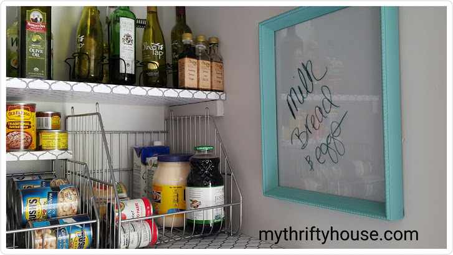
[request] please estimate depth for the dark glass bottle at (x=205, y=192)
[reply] The camera is 132 centimeters from the dark glass bottle at (x=205, y=192).
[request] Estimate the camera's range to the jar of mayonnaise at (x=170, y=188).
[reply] Somewhere near 136 centimeters.
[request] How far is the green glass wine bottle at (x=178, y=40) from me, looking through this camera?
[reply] Its depth is about 147 centimeters.
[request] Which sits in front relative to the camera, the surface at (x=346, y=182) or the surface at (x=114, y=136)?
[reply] The surface at (x=346, y=182).
